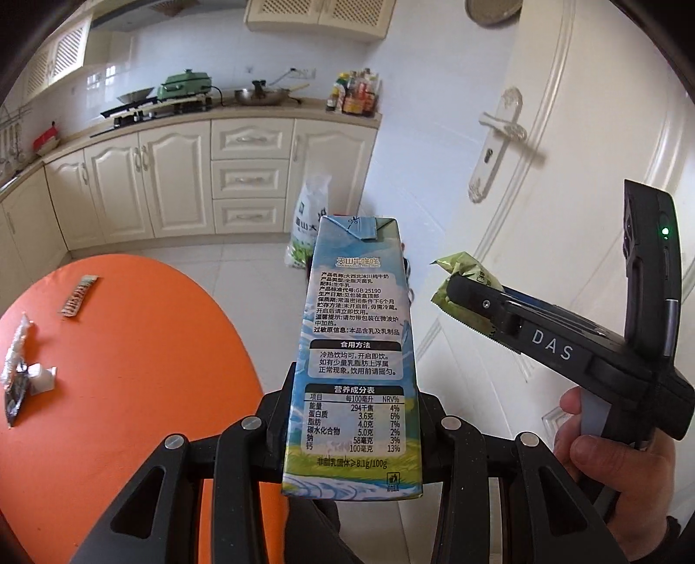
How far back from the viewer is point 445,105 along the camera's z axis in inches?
29.05

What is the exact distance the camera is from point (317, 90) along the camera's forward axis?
1.477 meters

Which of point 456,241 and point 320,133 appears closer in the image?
point 456,241

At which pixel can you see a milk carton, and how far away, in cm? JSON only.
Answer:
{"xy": [354, 347], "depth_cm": 8.9}

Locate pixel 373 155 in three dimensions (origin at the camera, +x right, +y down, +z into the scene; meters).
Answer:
(0.161, -0.851, 1.386)

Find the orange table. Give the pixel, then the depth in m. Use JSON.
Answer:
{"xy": [143, 347], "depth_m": 0.216}

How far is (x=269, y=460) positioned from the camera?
0.067 m

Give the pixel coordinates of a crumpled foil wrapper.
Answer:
[17,352]

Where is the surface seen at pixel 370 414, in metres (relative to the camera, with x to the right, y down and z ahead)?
(0.007, 0.031, 0.074)

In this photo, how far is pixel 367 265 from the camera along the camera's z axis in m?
0.112

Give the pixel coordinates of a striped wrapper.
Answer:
[78, 297]

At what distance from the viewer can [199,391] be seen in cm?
20.2

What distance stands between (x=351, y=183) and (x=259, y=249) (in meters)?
0.671

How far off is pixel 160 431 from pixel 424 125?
117.4 cm

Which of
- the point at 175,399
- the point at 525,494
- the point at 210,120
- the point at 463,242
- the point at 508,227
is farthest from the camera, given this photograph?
the point at 210,120

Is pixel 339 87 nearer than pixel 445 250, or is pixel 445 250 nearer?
pixel 445 250

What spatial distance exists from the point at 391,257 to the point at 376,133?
1532 mm

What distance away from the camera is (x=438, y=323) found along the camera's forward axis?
0.690 meters

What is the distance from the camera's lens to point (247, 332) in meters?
1.149

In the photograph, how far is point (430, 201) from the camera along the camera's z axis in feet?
3.020

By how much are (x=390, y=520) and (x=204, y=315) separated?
0.860 meters
